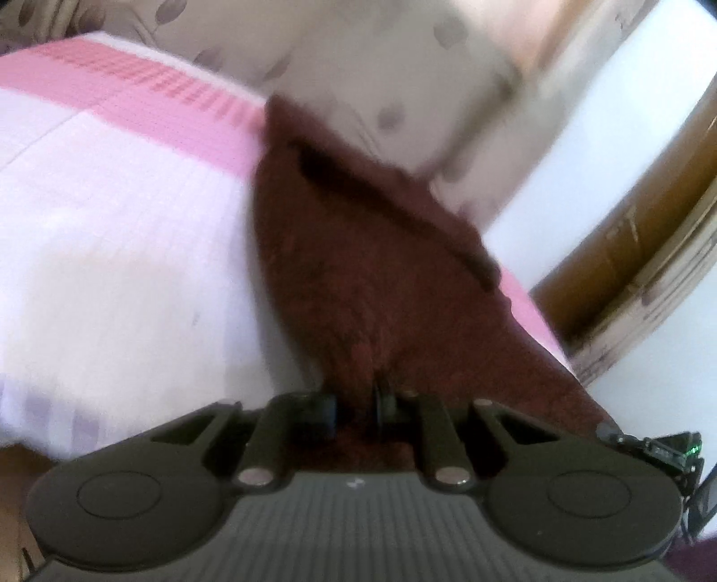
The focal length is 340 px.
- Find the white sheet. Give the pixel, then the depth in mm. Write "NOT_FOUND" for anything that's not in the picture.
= column 112, row 215, 166 mm
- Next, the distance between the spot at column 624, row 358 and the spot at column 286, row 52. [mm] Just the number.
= 1944
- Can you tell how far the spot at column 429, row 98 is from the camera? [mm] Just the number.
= 601
